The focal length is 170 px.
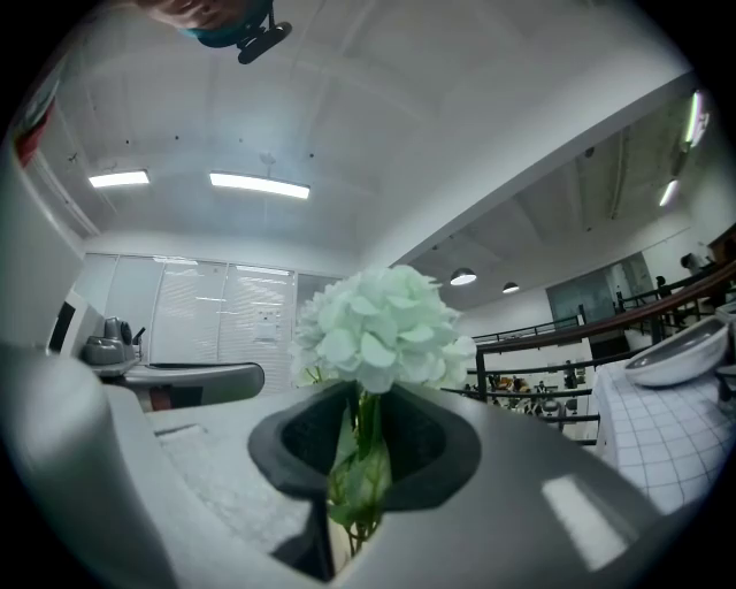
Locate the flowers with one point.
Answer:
(374, 328)

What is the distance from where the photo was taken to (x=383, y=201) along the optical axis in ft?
9.01

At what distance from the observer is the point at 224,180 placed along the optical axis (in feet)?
4.69

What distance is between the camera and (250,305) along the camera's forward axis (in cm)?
234.9

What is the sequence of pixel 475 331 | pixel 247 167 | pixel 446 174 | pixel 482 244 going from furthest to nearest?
pixel 475 331
pixel 482 244
pixel 247 167
pixel 446 174

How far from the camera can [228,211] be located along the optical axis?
2.50 metres

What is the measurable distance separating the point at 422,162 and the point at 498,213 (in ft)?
9.48

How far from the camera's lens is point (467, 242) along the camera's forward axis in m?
4.54

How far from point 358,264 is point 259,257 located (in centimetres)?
187.2

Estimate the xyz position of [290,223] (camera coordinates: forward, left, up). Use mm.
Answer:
(3103, 1569, 1387)

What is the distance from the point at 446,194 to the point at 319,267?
2420 millimetres

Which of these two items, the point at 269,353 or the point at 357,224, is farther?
the point at 357,224

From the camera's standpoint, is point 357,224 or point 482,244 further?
point 482,244

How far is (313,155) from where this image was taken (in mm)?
2163

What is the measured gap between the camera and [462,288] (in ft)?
22.99

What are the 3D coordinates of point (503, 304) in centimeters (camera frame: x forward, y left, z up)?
(568.3, -508.7, -38.9)

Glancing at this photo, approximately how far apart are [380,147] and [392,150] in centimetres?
20.0

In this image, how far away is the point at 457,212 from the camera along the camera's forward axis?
1495mm
